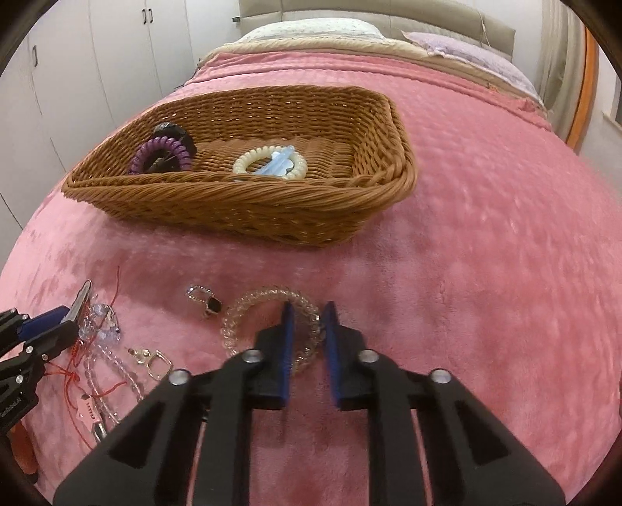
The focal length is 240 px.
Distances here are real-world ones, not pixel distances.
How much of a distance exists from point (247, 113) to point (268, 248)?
0.564 ft

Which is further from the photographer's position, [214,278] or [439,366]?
[214,278]

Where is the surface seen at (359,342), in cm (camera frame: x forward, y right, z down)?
(8.9, 2.0, 3.5)

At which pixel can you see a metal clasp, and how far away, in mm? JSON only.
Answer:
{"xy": [156, 362], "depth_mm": 102}

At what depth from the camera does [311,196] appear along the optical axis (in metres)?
0.089

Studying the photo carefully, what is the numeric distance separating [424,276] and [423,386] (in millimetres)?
80

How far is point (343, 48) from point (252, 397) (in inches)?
42.87

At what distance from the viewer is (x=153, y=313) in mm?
121

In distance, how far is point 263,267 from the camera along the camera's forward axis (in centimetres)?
14.1

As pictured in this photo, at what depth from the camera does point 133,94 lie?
35.11 inches

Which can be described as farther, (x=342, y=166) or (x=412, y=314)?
(x=342, y=166)

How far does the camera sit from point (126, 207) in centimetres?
14.0

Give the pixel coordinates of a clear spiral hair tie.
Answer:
(249, 311)

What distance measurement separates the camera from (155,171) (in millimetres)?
152

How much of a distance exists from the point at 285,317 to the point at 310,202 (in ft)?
0.170

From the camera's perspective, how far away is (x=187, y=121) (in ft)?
0.777

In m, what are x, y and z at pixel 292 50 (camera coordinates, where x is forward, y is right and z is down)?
(0.724, -0.072, -0.833)

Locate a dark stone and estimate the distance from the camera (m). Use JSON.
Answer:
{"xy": [212, 306], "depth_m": 0.121}

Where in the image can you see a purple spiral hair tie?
(163, 154)

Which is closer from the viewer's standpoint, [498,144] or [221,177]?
[221,177]

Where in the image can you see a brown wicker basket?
(233, 206)

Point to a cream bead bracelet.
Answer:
(243, 162)

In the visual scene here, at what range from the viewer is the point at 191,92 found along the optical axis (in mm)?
538
